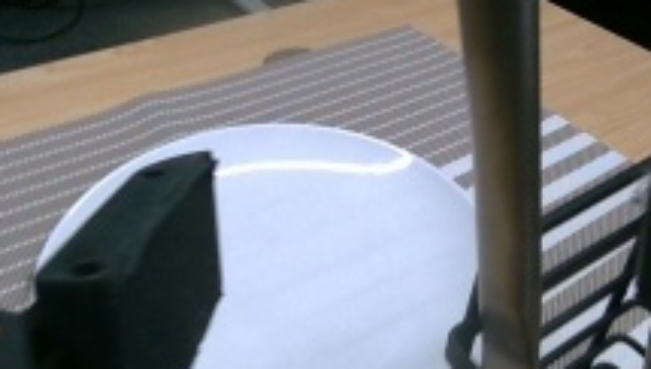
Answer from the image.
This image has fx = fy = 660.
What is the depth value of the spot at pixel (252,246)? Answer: 318 mm
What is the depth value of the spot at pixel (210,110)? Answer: 412 mm
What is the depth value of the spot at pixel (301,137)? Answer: 367 mm
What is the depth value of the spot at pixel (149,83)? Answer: 435 mm
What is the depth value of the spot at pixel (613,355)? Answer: 281 mm
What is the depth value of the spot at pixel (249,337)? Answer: 278 mm
